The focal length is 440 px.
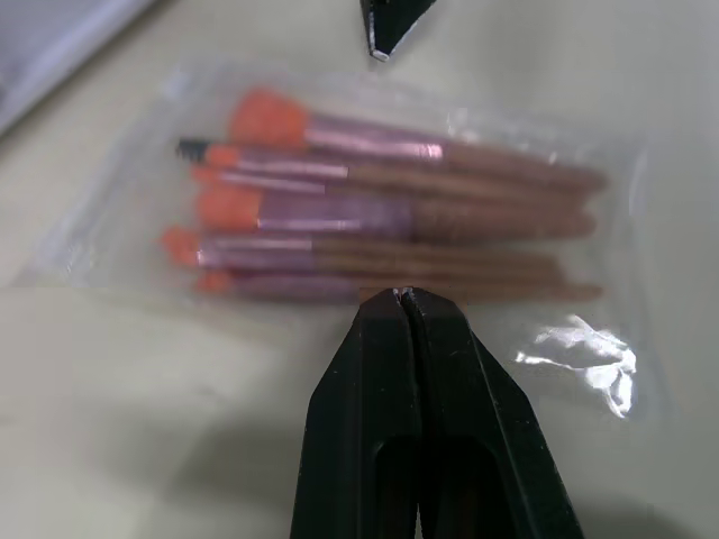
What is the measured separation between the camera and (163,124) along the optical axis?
0.128 m

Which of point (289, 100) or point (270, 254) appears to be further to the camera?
point (289, 100)

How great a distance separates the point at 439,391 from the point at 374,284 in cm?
4.6

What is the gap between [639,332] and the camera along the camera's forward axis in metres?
0.103

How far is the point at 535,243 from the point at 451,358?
0.059 m

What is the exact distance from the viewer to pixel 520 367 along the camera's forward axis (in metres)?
0.097

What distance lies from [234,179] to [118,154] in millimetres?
36

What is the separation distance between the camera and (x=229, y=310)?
3.99 inches

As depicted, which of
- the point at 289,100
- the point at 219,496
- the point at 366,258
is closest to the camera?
the point at 219,496

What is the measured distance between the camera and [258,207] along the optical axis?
0.366 feet

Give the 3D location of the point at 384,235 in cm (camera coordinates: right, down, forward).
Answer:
(0.7, -0.7, 10.8)

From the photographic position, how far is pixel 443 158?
0.122m

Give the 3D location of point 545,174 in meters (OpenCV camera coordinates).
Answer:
(0.053, -0.025, 0.124)

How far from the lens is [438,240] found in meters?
0.109

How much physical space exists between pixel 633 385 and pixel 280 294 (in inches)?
3.22

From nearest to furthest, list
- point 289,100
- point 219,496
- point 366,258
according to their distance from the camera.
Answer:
point 219,496
point 366,258
point 289,100

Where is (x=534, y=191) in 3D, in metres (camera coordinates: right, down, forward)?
(0.048, -0.020, 0.119)

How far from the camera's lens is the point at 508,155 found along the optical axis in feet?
0.413

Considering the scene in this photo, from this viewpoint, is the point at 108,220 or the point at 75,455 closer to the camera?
the point at 75,455

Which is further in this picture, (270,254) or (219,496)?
(270,254)

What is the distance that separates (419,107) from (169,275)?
8.8cm

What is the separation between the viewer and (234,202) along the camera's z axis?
0.368 ft

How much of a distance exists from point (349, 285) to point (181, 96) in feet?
0.268
